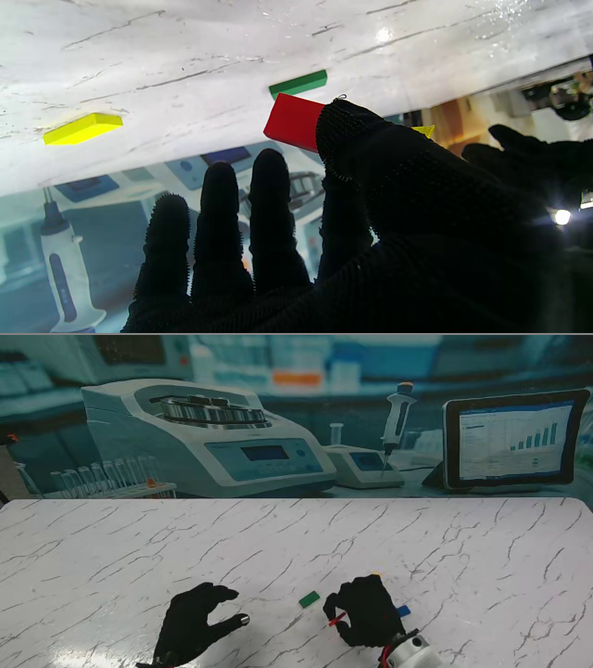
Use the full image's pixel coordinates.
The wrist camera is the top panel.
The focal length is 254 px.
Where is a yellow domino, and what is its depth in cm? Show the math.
Position in the image: (84, 128)
Opposite edges: (44, 144), (118, 115)
Span in the image = sqrt((118 - 44)^2 + (144 - 115)^2) = 79 px
Physical span: about 5.0 cm
Distance from the camera = focal length * physical span / span in the image = 254 * 5.0 / 79 = 16.1 cm
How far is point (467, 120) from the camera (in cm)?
142.3
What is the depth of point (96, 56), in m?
0.094
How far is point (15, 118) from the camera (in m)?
0.124
